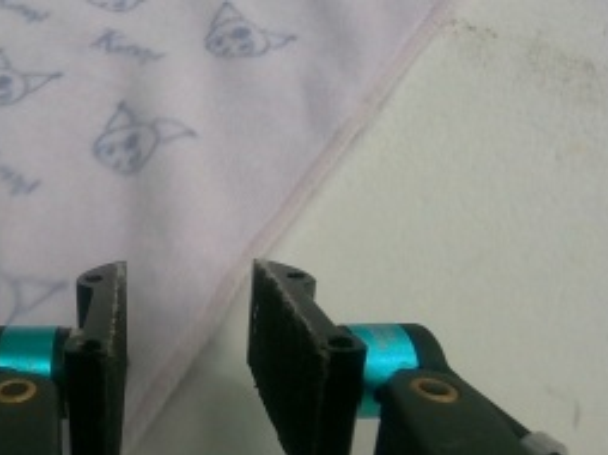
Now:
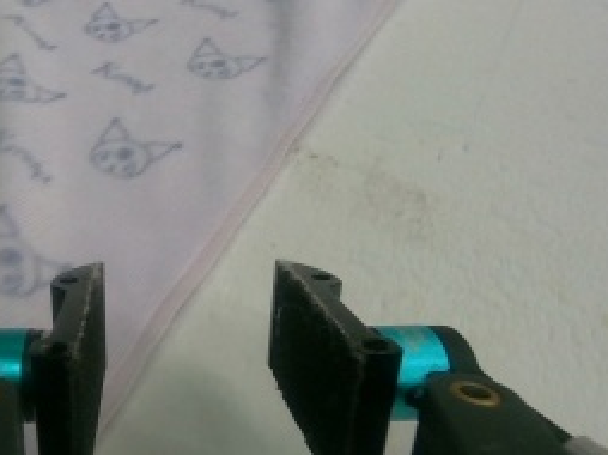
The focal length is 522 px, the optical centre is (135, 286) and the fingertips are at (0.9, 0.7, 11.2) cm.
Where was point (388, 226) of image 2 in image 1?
[556, 90]
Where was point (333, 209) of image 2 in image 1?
[497, 74]
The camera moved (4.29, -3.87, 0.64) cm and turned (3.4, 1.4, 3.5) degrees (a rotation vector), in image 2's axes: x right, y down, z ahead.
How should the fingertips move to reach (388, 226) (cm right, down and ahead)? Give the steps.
In image 1: (556, 90)
Lens distortion: small
With the camera's turn undone = (556, 90) rotated by (-3.4, -1.4, -3.5) degrees = (516, 104)
Shift in x = 516 - 388 = 128 px
Pixels from centre = 516 - 135 = 381 px
Depth = (focal length · move right - pixels from centre · move ahead) / shift = (522 · 4.29 - 381 · 0.64) / 128 = (2239.38 - 243.84) / 128 = 1995.54 / 128 = 15.6 cm
Right of the camera = (x - centre x) · depth / focal length = (388 - 135) · 15.6 / 522 = 7.6 cm
Down from the camera = (y - centre y) · depth / focal length = (226 - 286) · 15.6 / 522 = -1.8 cm
From the fingertips = (right, down, depth) - fingertips = (7.6, -1.8, 15.6) - (0.9, 0.7, 11.2) = (6.7, -2.5, 4.4) cm
Between the fingers? no
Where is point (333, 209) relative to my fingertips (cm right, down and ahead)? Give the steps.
In image 1: (497, 74)
Lens distortion: small
With the camera's turn undone = (497, 74) rotated by (-3.4, -1.4, -3.5) degrees = (458, 92)
Shift in x = 458 - 333 = 125 px
Pixels from centre = 458 - 135 = 323 px
Depth = (focal length · move right - pixels from centre · move ahead) / shift = (522 · 4.29 - 323 · 0.64) / 125 = (2239.38 - 206.72) / 125 = 2032.66 / 125 = 16.3 cm
Right of the camera = (x - centre x) · depth / focal length = (333 - 135) · 16.3 / 522 = 6.2 cm
Down from the camera = (y - centre y) · depth / focal length = (209 - 286) · 16.3 / 522 = -2.4 cm
From the fingertips = (right, down, depth) - fingertips = (6.2, -2.4, 16.3) - (0.9, 0.7, 11.2) = (5.3, -3.1, 5.1) cm
Between the fingers? no
